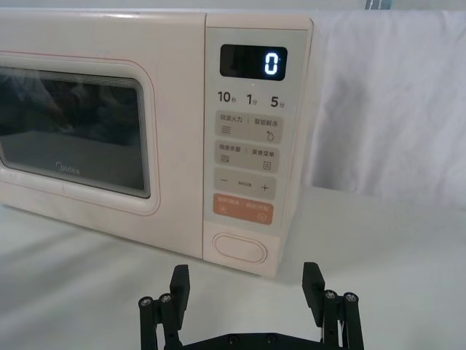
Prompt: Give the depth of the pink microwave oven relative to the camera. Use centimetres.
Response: 26.1cm.

